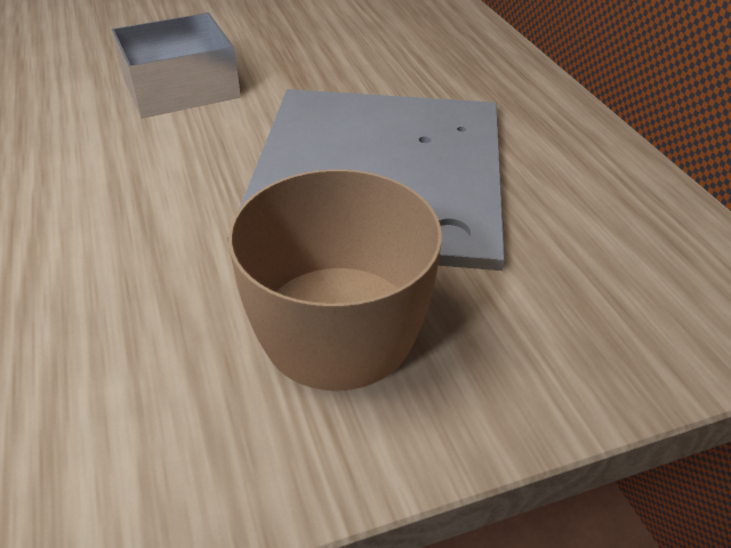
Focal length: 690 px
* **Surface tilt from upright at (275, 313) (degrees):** 2
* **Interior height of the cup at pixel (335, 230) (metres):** 0.059
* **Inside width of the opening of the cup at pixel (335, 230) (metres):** 0.091
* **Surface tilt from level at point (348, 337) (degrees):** 86
